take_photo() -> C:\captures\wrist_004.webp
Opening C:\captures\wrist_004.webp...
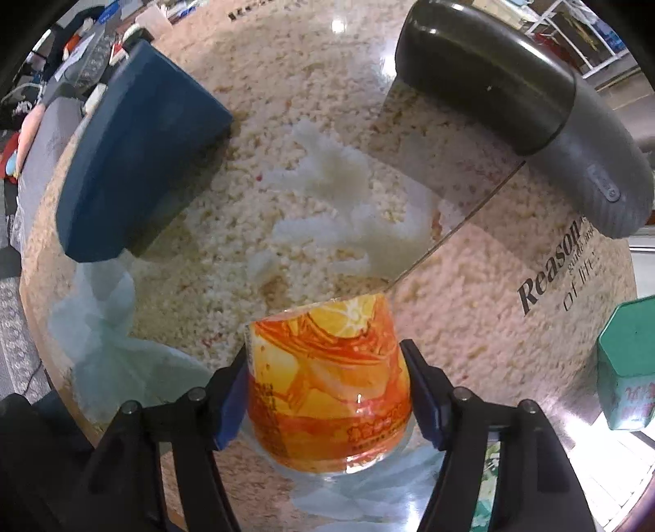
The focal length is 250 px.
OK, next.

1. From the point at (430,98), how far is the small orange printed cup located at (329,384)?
0.160 metres
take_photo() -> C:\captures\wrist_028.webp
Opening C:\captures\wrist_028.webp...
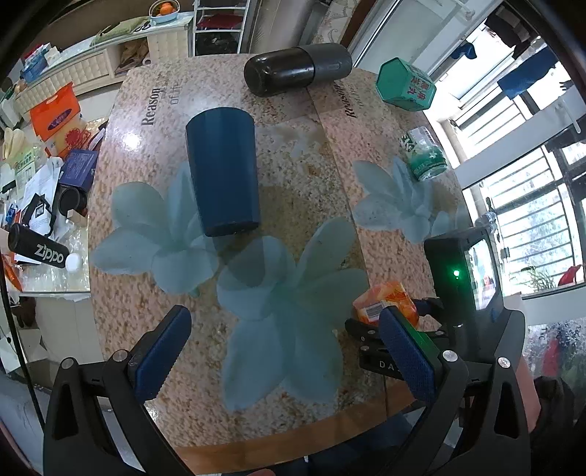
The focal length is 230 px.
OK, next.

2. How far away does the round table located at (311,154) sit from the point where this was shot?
0.280 metres
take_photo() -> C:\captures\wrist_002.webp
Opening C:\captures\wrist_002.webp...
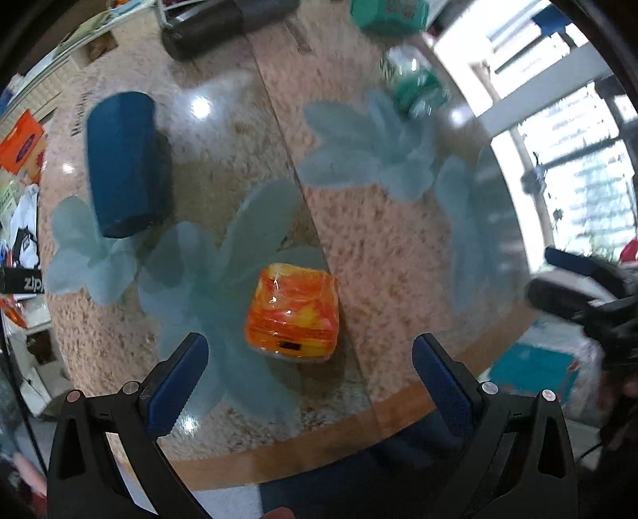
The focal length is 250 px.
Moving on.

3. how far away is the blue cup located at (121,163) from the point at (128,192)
0.025 metres
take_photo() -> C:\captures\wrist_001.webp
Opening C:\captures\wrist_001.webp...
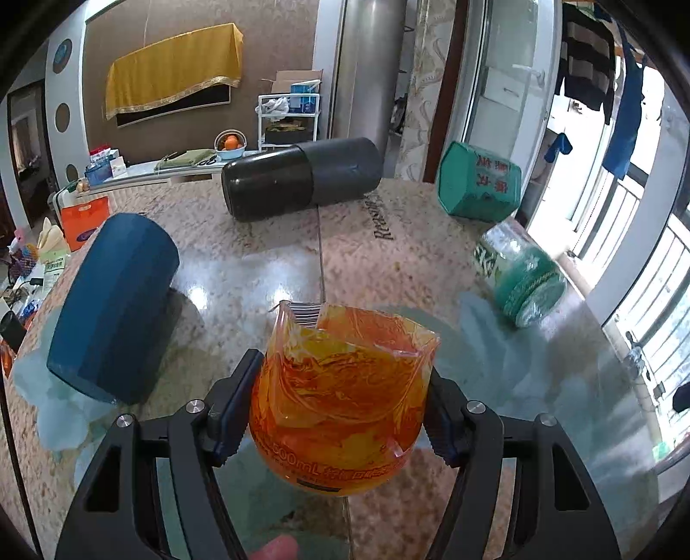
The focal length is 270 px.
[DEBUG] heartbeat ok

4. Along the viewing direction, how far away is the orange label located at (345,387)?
0.064 metres
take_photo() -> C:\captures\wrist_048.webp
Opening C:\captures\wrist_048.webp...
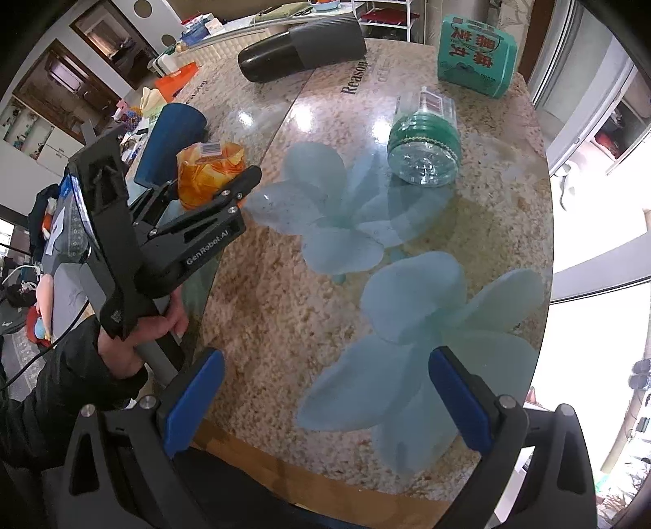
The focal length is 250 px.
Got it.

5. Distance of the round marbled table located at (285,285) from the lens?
0.218 metres
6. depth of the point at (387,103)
0.235 metres
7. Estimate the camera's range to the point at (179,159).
0.158 metres
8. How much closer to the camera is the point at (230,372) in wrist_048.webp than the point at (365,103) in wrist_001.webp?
0.914 metres
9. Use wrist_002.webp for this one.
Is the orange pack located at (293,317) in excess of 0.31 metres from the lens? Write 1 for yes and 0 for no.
0
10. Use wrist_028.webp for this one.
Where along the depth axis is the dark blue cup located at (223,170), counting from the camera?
0.181 metres
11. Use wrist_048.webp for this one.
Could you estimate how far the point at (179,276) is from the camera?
0.134 metres
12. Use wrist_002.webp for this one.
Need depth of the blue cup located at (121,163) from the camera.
0.129 metres
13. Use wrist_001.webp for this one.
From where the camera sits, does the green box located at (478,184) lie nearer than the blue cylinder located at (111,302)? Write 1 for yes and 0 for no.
0
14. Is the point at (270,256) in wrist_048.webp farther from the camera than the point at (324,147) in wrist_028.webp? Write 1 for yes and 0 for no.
0
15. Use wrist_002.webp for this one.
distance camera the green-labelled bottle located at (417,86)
0.189 metres
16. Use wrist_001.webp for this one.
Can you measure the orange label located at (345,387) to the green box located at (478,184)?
0.305 metres
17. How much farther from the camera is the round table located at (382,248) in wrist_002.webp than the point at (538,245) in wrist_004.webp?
0.103 metres
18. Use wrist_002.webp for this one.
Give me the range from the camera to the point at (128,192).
0.134 metres
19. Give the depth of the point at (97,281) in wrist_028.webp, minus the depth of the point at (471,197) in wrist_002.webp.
-0.076 metres
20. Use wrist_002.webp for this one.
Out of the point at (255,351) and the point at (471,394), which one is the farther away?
The point at (255,351)
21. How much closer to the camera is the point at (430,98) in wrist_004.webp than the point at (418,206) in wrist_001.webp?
0.220 metres
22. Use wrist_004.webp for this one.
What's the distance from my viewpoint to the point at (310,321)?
0.069 metres
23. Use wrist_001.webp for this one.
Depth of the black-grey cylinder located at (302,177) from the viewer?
0.249 metres
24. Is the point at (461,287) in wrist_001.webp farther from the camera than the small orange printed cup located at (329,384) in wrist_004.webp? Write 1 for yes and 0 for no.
1
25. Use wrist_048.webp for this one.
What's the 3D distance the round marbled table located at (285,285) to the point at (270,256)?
0.032 metres
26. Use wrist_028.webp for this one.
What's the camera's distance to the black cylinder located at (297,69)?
0.246 metres
